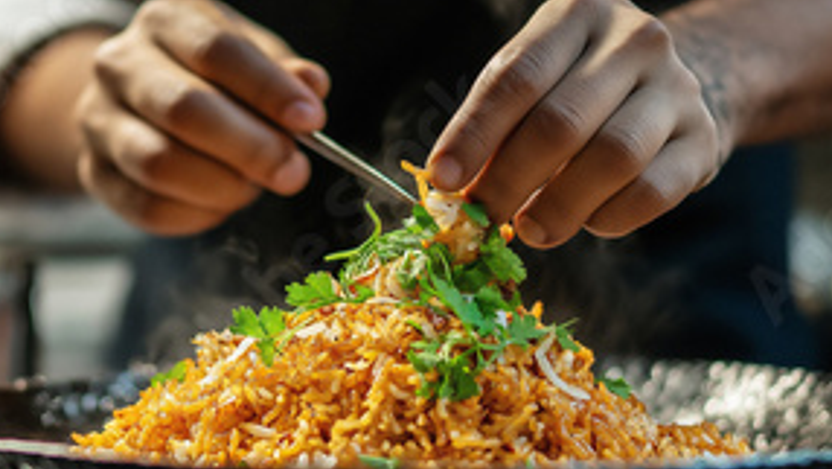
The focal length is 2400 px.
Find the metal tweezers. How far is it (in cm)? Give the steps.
Location: (353, 164)
Opposite edges: (298, 135), (414, 202)
Size in the image = sqrt((414 - 298)^2 + (202 - 135)^2) = 134 px
Actual size: about 5.2 cm
Depth = focal length * actual size / size in the image = 2400 * 5.2 / 134 = 93.1 cm
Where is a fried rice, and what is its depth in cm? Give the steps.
Location: (388, 394)
Opposite edges: (80, 435), (743, 441)
Size in the image = sqrt((743 - 80)^2 + (441 - 435)^2) = 663 px
Actual size: about 23.6 cm
Depth = focal length * actual size / size in the image = 2400 * 23.6 / 663 = 85.4 cm
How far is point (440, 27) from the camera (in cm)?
120.0
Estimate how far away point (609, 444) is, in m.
0.838
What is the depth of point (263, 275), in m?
1.210
